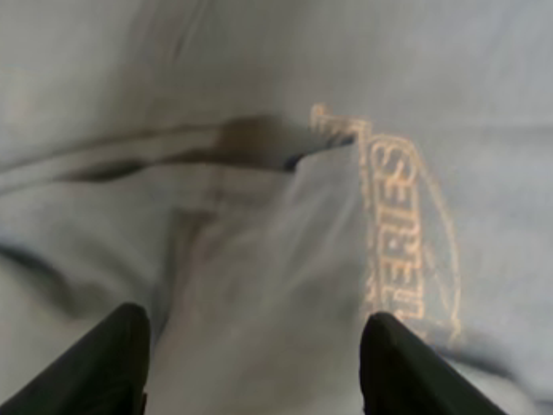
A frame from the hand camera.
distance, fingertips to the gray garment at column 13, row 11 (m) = 0.13
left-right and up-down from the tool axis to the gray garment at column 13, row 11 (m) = 0.08 to the left, 0.04 up
